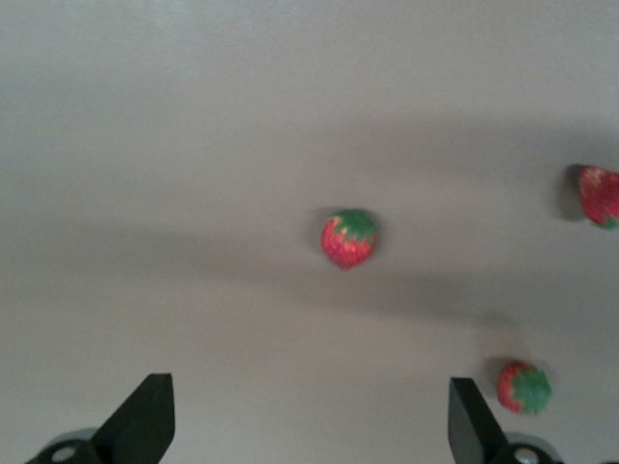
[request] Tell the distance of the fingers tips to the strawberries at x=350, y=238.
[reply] About 110 millimeters.
